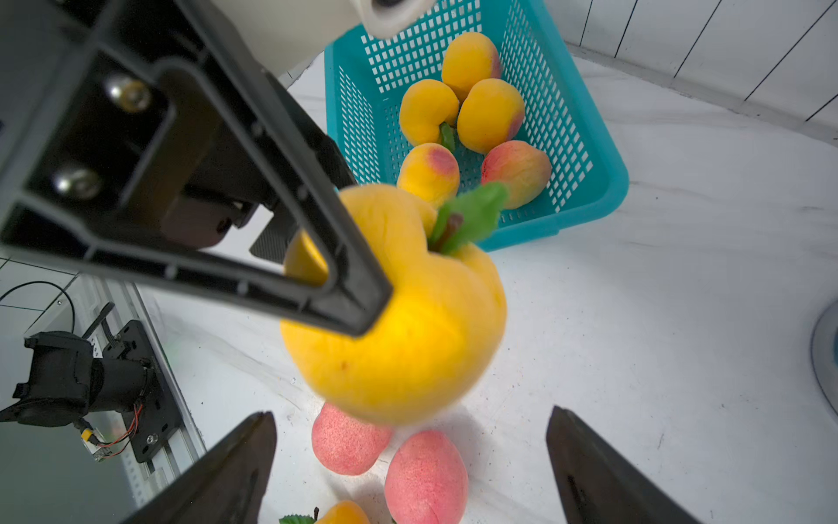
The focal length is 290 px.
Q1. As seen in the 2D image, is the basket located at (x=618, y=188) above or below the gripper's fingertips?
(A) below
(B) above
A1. (B) above

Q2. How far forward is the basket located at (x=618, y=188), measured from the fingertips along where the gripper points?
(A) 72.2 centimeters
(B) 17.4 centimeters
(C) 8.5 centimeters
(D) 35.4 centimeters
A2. (B) 17.4 centimeters

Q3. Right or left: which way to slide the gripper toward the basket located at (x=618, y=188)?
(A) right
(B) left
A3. (A) right

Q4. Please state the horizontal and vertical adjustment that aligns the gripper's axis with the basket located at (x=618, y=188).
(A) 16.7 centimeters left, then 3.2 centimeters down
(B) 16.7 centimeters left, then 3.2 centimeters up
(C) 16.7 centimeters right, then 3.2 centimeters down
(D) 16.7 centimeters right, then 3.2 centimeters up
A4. (D) 16.7 centimeters right, then 3.2 centimeters up

